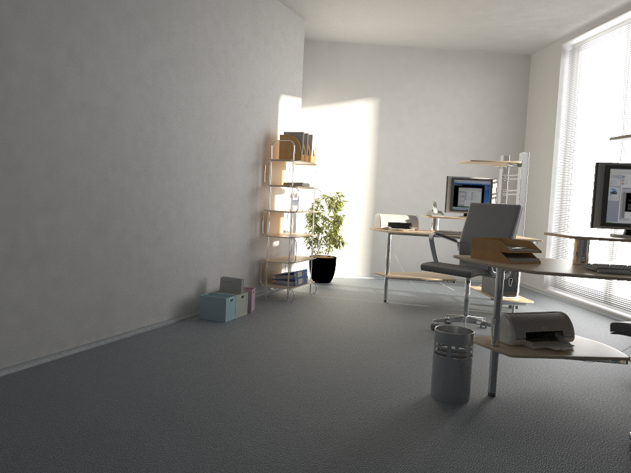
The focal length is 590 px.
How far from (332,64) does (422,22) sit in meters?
1.39

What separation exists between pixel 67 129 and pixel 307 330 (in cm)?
224

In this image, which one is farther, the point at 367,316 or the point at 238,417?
the point at 367,316

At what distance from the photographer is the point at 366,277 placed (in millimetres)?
7680

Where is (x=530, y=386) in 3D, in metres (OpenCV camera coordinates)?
(1.25, 0.87, 3.42)

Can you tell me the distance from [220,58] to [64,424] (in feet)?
11.2

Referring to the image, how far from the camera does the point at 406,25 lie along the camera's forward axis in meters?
6.63

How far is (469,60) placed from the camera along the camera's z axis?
7620 mm

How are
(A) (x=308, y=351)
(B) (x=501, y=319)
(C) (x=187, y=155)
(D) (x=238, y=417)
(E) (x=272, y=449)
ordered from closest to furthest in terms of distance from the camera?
(E) (x=272, y=449) → (D) (x=238, y=417) → (B) (x=501, y=319) → (A) (x=308, y=351) → (C) (x=187, y=155)

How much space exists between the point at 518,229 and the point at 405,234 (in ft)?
3.97

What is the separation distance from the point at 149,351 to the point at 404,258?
4.58m

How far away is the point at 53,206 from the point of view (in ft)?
11.3

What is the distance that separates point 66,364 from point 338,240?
424 centimetres

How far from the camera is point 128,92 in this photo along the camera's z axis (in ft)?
13.1

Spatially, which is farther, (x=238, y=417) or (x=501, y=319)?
(x=501, y=319)

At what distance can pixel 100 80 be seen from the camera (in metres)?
3.73

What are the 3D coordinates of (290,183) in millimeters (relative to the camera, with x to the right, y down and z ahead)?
(-249, -542, 5970)

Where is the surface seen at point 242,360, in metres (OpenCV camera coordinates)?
(-0.46, 0.77, 3.67)

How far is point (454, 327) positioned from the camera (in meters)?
3.24

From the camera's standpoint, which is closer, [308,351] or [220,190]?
[308,351]

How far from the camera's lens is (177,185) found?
4579 millimetres

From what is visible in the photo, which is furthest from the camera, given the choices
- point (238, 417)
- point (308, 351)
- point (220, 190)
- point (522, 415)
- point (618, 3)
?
point (618, 3)

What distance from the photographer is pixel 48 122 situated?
3.37 meters
